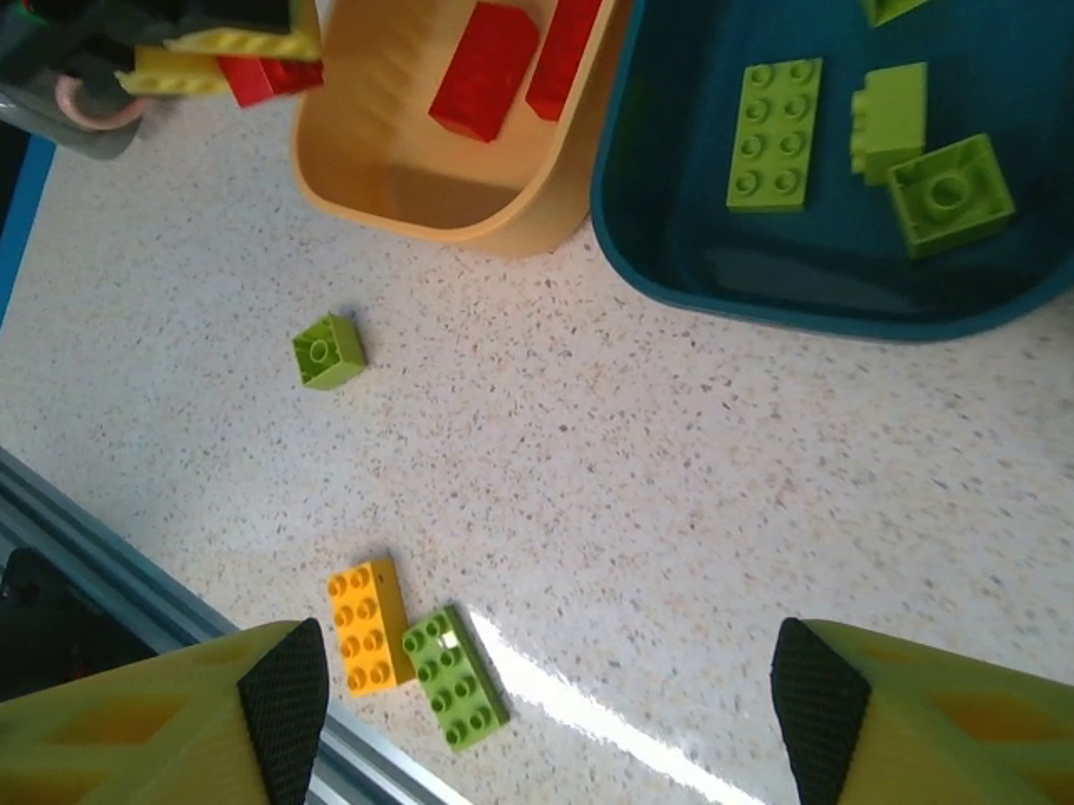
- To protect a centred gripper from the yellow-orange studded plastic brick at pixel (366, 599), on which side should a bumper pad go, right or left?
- Left.
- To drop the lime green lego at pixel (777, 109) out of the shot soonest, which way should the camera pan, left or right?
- Left.
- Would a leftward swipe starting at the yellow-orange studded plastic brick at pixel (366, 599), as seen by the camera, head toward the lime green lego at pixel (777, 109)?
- No.
